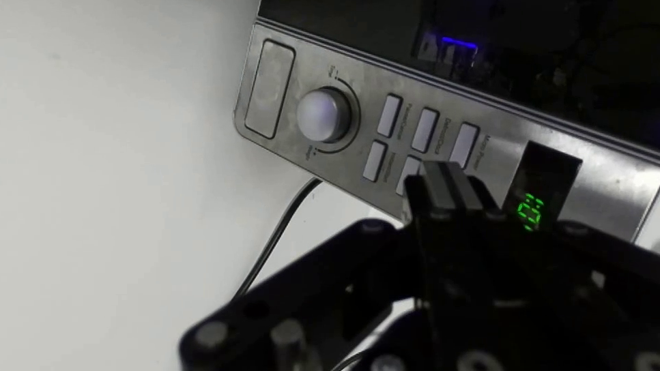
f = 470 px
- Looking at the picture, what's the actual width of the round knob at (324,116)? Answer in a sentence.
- The true width of the round knob at (324,116) is 3.1cm.
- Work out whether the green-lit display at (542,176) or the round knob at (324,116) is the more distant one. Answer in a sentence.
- Of the green-lit display at (542,176) and the round knob at (324,116), the camera is farther from the round knob.
